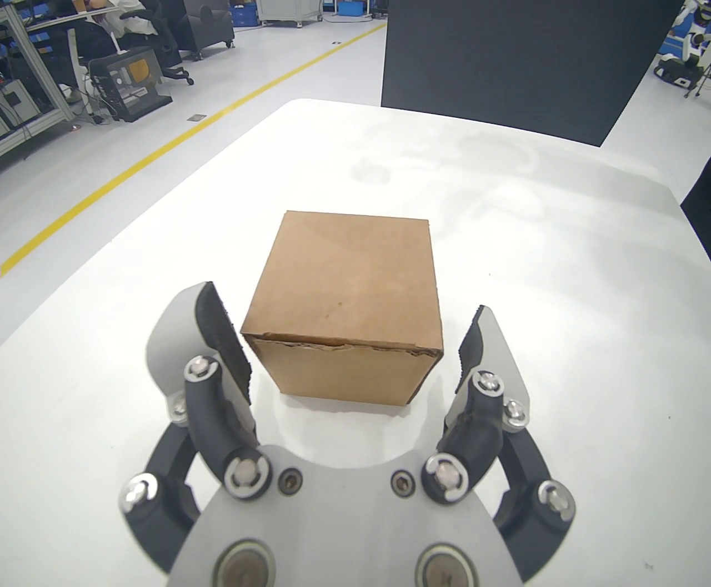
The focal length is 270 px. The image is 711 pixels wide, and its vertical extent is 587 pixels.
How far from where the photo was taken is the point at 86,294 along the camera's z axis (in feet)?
0.732

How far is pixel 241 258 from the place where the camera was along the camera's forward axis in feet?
0.804

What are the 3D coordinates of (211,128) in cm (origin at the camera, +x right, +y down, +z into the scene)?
(-100.7, -125.1, 190.8)

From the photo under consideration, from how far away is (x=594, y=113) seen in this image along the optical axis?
0.720 m

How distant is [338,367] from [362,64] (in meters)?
3.797

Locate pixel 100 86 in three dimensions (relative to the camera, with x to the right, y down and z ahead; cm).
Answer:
(-191.0, -162.5, 184.3)

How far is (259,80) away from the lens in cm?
254.8

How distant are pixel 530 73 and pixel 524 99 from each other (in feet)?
0.233

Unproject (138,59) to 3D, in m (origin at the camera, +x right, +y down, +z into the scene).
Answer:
(-1.682, -1.909, 1.932)

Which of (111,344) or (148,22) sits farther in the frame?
(148,22)

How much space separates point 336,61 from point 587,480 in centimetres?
393.4

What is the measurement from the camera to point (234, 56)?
3.180 metres

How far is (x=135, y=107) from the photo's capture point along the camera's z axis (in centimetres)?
202.8

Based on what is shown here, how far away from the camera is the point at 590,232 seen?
26.1 cm

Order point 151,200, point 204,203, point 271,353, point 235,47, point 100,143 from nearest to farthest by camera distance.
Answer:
point 271,353 → point 204,203 → point 151,200 → point 100,143 → point 235,47

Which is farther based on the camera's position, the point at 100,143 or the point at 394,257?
the point at 100,143

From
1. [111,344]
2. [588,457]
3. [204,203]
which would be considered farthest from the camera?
[204,203]

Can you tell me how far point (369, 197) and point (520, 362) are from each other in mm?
216

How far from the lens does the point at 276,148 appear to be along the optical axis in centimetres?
36.3

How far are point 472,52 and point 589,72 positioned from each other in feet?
1.065

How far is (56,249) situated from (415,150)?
5.647 ft

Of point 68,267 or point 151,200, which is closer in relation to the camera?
point 68,267

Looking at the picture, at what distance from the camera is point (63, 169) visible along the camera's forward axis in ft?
5.373
